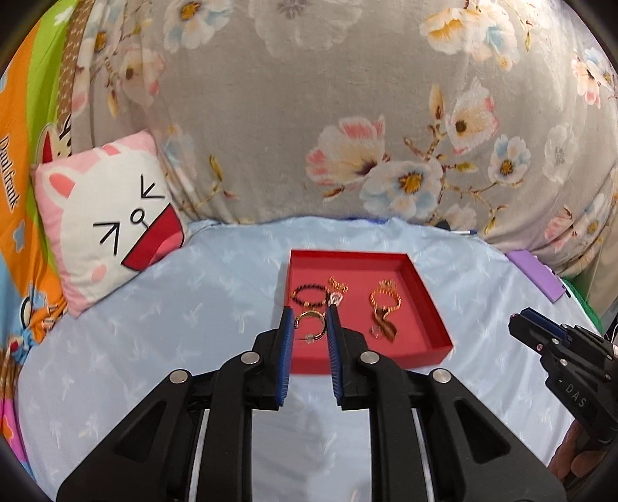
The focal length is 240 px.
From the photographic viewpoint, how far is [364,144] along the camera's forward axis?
0.483 m

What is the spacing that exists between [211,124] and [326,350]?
0.507 m

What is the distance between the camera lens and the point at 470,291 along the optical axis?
0.442 meters

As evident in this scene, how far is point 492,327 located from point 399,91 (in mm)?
516

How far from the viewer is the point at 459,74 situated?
1.093 feet

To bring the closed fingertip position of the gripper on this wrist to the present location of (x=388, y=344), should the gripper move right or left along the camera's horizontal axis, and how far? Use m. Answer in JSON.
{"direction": "right", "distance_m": 0.126}

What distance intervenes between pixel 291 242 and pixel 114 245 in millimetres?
394

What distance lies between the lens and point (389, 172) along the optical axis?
530mm

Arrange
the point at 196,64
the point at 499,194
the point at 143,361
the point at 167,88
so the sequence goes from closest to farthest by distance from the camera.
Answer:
the point at 143,361 → the point at 196,64 → the point at 167,88 → the point at 499,194

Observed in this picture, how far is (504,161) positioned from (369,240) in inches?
18.20

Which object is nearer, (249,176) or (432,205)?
(249,176)

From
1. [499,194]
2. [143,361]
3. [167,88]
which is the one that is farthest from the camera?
[499,194]

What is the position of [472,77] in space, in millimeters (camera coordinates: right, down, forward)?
(369, -392, 329)

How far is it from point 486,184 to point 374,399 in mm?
696

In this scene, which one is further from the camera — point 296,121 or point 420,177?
point 420,177

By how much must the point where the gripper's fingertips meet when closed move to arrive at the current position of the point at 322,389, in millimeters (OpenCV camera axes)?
(18, 149, 144)

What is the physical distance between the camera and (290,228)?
1.944 feet

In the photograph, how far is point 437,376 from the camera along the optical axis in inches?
2.50

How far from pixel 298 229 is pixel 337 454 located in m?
0.490

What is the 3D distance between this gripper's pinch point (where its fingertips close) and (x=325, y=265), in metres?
0.353

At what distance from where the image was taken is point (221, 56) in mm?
338

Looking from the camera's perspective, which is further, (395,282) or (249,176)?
(249,176)

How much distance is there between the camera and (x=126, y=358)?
0.860 ft

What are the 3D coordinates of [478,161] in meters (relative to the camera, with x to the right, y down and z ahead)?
(0.443, -0.233, 0.476)

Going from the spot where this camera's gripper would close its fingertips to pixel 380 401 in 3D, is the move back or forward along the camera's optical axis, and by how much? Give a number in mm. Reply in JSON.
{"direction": "back", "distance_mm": 73}

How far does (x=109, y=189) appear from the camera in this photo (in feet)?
1.142

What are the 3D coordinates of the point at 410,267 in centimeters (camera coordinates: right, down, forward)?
(20.2, 3.4, 44.4)
